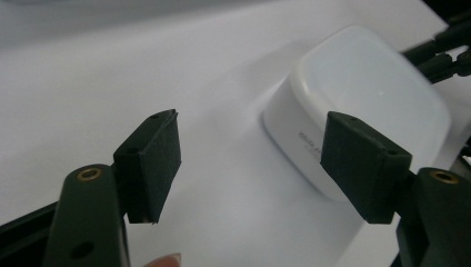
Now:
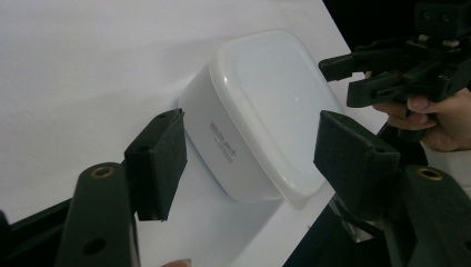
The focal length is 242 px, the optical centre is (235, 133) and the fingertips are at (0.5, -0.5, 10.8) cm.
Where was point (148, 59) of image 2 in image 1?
[232, 82]
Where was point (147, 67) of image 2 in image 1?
[233, 89]
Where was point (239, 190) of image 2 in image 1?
[334, 190]
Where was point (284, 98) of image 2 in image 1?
[368, 95]
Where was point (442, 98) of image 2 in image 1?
out of view
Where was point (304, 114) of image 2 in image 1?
[390, 106]
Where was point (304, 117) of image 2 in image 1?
[390, 110]
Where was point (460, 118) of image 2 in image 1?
out of view
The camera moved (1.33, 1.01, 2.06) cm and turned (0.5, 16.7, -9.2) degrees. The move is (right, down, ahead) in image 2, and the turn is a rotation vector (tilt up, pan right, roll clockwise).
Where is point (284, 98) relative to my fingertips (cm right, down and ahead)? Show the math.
Same point in image 1: (368, 95)
Lens distortion: small
Without the rotation = (368, 95) rotated by (-0.5, -16.7, 9.2) degrees = (291, 115)
Shift in y = 115 - 98 = 17 px
Pixels from centre = 115 - 133 = -18 px
Depth = (focal length · move down - pixels from centre · move ahead) / shift = (242 · 1.01 - (-18) · 2.06) / 17 = (244.42 - (-37.08)) / 17 = 281.5 / 17 = 16.6 cm
Right of the camera = (x - centre x) · depth / focal length = (284 - 235) · 16.6 / 242 = 3.4 cm
Down from the camera = (y - centre y) · depth / focal length = (98 - 133) · 16.6 / 242 = -2.4 cm
From the fingertips = (right, down, depth) - fingertips = (3.4, -2.4, 16.6) - (0.5, -0.5, 10.8) = (2.9, -1.9, 5.8) cm
Between the fingers? no
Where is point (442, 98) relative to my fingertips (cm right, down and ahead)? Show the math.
Same point in image 1: out of view, so can't triangulate
Estimated depth ≈ 20.6 cm
Right of the camera ≈ 17.8 cm
Down from the camera ≈ -3.0 cm
From the fingertips = (right, down, depth) - fingertips = (17.8, -3.0, 20.6) - (0.5, -0.5, 10.8) = (17.3, -2.5, 9.8) cm
Between the fingers? no
